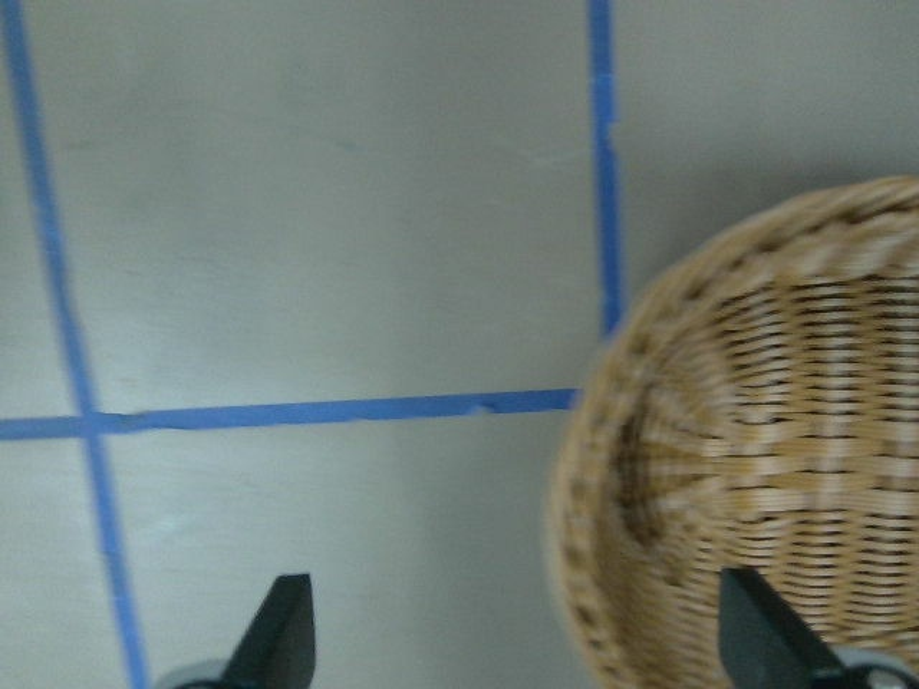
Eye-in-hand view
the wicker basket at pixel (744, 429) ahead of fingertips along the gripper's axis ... 0.13m
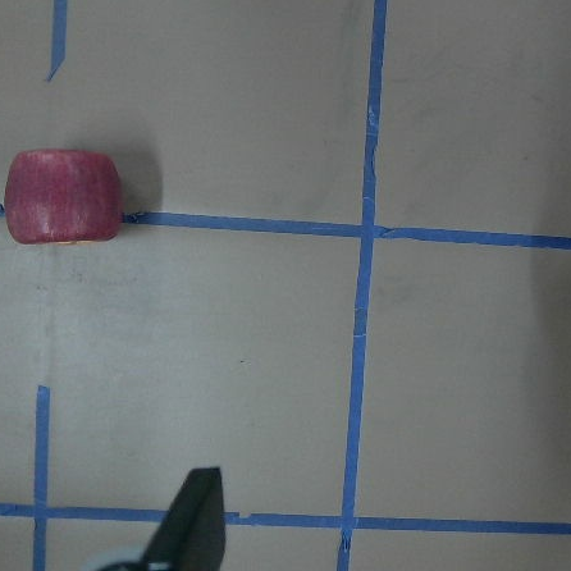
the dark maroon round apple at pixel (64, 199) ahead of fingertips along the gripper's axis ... 0.25m
